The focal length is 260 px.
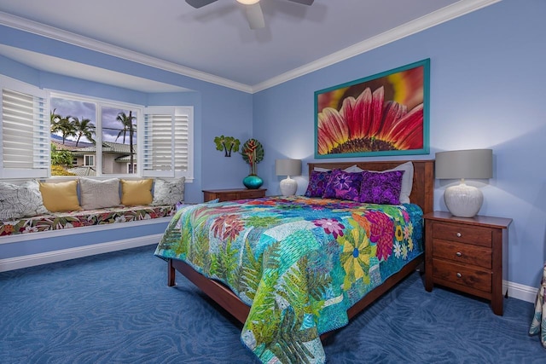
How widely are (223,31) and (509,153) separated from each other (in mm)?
3262

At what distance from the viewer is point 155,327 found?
73.2 inches

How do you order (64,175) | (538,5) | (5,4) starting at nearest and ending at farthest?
1. (538,5)
2. (5,4)
3. (64,175)

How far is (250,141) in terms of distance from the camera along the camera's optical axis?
16.5 ft

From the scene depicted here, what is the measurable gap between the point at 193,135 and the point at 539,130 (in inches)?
176

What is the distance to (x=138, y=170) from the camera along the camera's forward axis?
461 centimetres

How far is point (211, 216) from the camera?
2047mm

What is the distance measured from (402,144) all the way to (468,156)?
90cm

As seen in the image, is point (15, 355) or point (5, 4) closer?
point (15, 355)

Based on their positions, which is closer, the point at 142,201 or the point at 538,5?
the point at 538,5

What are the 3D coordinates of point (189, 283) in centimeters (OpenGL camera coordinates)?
(-84, -102, -261)

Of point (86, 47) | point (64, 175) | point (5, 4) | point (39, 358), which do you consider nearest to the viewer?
point (39, 358)

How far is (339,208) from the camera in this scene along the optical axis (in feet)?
7.80

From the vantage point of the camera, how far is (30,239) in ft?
9.91

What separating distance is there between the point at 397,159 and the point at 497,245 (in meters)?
1.41

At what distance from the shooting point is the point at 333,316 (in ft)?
4.85

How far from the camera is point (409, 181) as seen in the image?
2.86m

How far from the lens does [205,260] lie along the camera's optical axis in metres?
1.95

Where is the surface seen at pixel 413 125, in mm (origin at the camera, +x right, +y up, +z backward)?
(1620, 650, -2986)

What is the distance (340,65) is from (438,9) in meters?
1.27

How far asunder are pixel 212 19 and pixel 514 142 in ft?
10.6

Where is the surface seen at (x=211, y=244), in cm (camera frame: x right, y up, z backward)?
(-45, -45, -189)

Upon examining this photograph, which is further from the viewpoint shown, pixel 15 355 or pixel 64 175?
pixel 64 175
